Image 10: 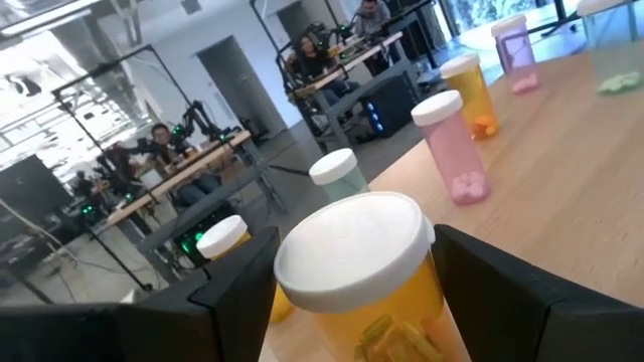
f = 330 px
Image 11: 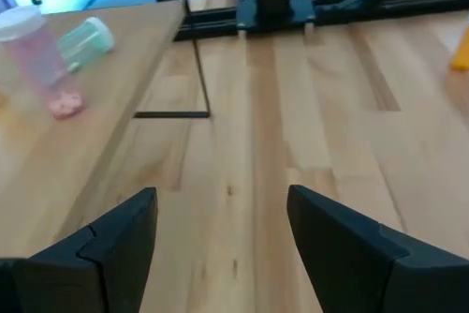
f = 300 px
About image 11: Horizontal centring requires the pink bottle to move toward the right.
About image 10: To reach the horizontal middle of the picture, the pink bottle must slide left.
